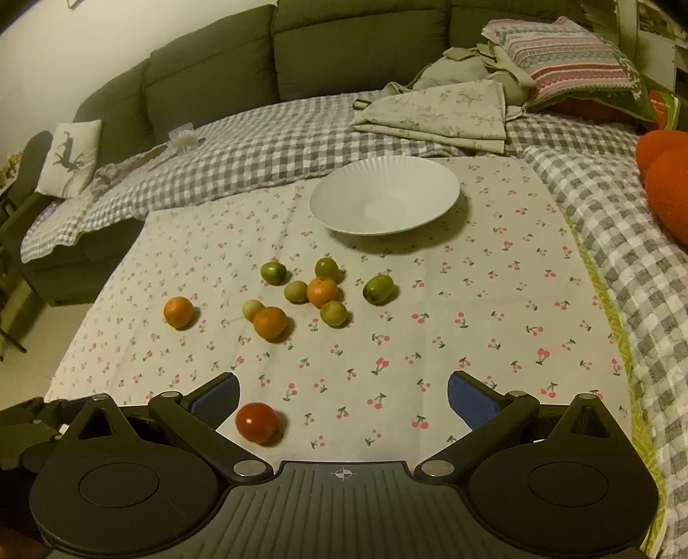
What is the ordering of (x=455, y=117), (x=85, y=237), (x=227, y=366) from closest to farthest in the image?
(x=227, y=366)
(x=455, y=117)
(x=85, y=237)

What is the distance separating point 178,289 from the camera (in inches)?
17.23

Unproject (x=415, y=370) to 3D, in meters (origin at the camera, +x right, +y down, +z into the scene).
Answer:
(0.062, 0.065, 0.278)

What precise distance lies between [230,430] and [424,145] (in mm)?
522

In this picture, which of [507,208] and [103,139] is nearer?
[507,208]

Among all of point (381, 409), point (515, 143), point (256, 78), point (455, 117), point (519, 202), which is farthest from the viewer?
point (256, 78)

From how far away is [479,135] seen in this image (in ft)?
1.579

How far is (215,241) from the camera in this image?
19.77 inches

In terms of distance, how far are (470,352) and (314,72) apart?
3.193 feet

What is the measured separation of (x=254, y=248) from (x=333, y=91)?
71.2 cm

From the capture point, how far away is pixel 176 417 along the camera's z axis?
0.238 feet

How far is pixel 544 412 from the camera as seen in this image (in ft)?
0.250

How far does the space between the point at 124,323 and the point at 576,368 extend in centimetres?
58.1

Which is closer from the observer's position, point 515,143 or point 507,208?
point 507,208

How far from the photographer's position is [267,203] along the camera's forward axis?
538 millimetres

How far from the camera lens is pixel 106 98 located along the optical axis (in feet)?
3.047

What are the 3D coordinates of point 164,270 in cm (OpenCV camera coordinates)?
(-30.7, -4.5, 48.0)

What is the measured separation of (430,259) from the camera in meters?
0.366

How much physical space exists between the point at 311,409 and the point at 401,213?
293 millimetres

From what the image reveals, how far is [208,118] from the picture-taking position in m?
0.949

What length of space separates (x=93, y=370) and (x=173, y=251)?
0.254m

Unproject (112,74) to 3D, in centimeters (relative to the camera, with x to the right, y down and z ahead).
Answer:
(-112.9, -108.2, 95.4)

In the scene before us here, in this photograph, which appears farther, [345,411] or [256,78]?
[256,78]
